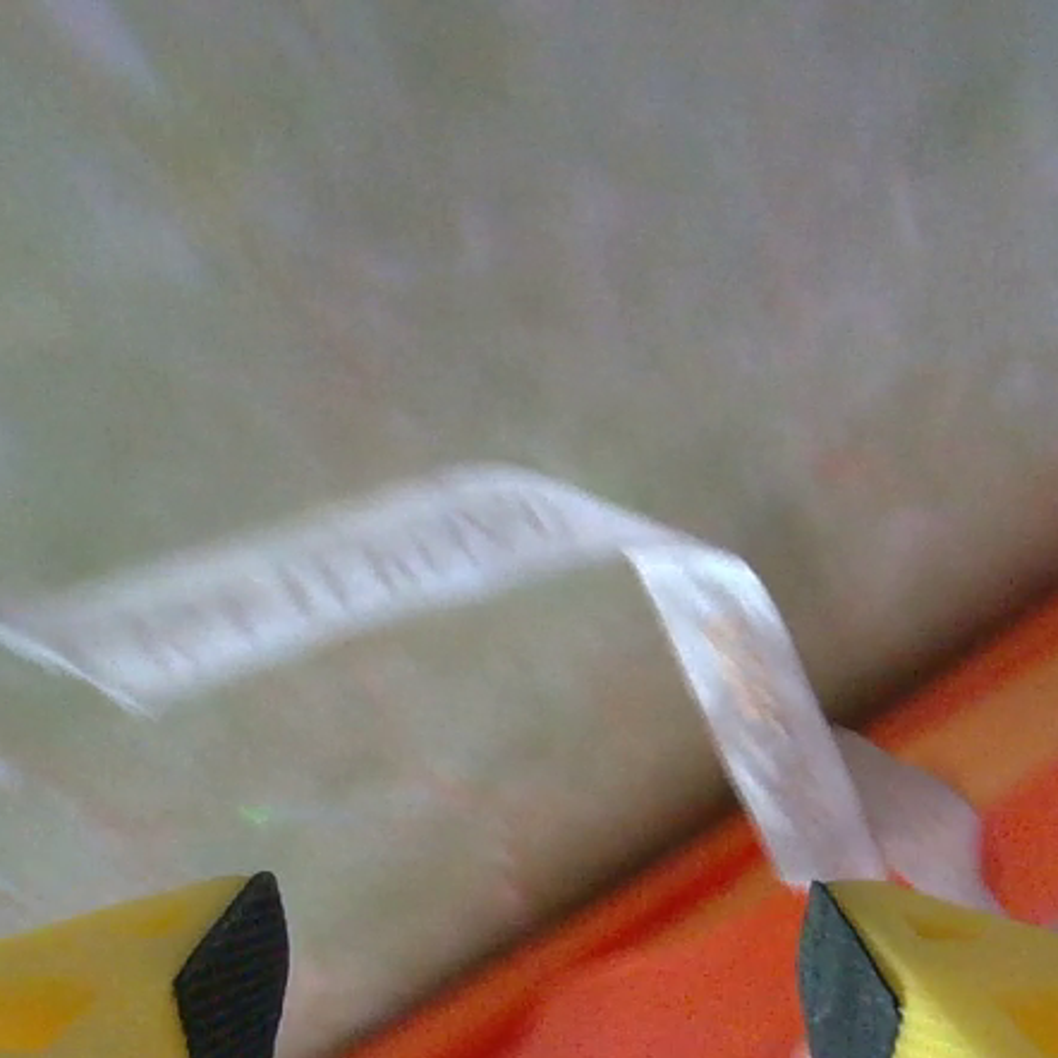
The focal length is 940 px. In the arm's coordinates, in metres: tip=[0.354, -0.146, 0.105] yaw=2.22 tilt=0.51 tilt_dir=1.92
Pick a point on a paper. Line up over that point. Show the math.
Paper: at (724, 1008)
Going straight down, the gripper lands at: (290, 457)
Offset right in the image ≈ 0.101 m
Offset up in the image ≈ -0.222 m
Image right, in the arm's axes = (cos(yaw), sin(yaw)) = (cos(2.22), sin(2.22)) = (-0.605, 0.797)
Image up, in the arm's axes = (-sin(yaw), cos(yaw)) = (-0.797, -0.605)
Move = offset right × image right + offset up × image up = 0.101 × (-0.605, 0.797) + (-0.222) × (-0.797, -0.605) = (0.116, 0.215) m
New position = tip + move = (0.354, -0.146) + (0.116, 0.215) = (0.470, 0.069) m
Distance to move = √(0.116² + 0.215²) = 0.244 m
Lined up before moving (within 0.02 m)? 0.244 ≥ 0.02, so no
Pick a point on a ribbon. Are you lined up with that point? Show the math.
Ribbon: at (487, 539)
Going straight down, the gripper lands at: (290, 457)
Offset right in the image ≈ 0.035 m
Offset up in the image ≈ -0.028 m
Image right, in the arm's axes = (cos(yaw), sin(yaw)) = (cos(2.22), sin(2.22)) = (-0.605, 0.797)
Image up, in the arm's axes = (-sin(yaw), cos(yaw)) = (-0.797, -0.605)
Move = offset right × image right + offset up × image up = 0.035 × (-0.605, 0.797) + (-0.028) × (-0.797, -0.605) = (0.001, 0.045) m
New position = tip + move = (0.354, -0.146) + (0.001, 0.045) = (0.355, -0.101) m
Distance to move = √(0.001² + 0.045²) = 0.045 m
Lined up (within 0.02 m)? 0.045 ≥ 0.02, so no
